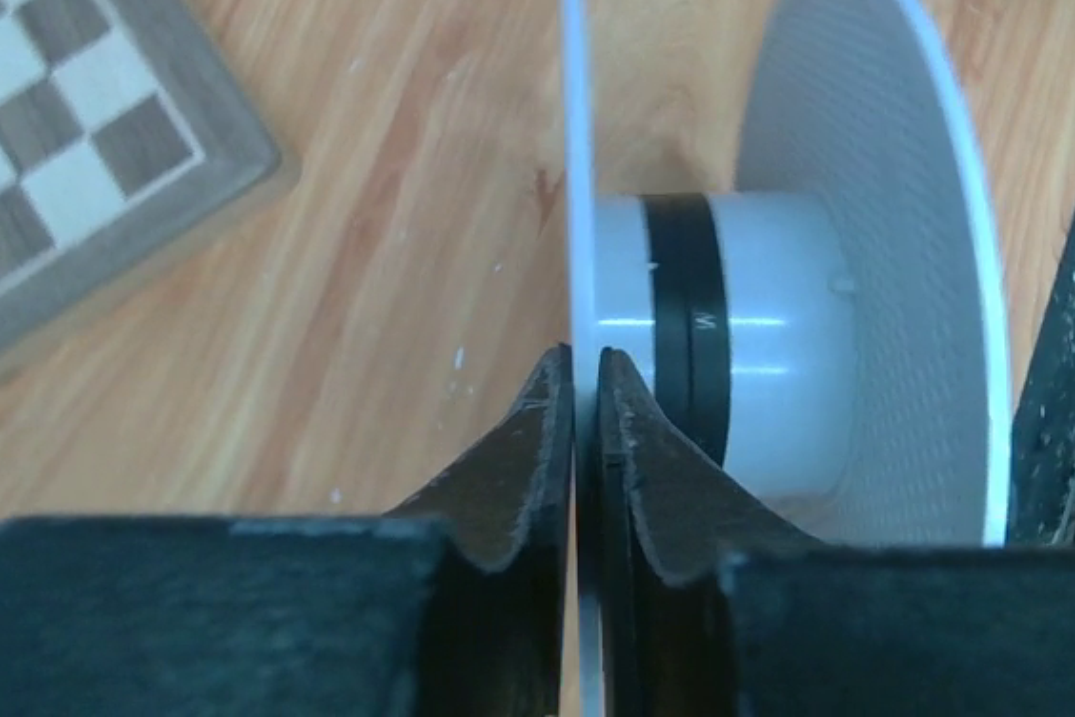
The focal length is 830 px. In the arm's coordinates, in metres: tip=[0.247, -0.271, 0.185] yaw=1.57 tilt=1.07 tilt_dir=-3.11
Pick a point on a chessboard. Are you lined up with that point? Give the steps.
Chessboard: pixel (21, 134)
Going straight down, the gripper lands at: (609, 391)
Gap right in the image ≈ -0.223 m
Gap up in the image ≈ 0.093 m
Image right, in the arm's axes = (cos(yaw), sin(yaw)) = (cos(1.57), sin(1.57)) = (0.001, 1.000)
Image up, in the arm's axes = (-sin(yaw), cos(yaw)) = (-1.000, 0.001)
Move = gap right × image right + gap up × image up = -0.223 × (0.001, 1.000) + 0.093 × (-1.000, 0.001) = (-0.093, -0.223) m
Goal = tip + move = (0.247, -0.271) + (-0.093, -0.223) = (0.154, -0.494) m
Length of the move = √((-0.093)² + (-0.223)²) = 0.242 m
Lined up (within 0.02 m)? 0.242 ≥ 0.02, so no
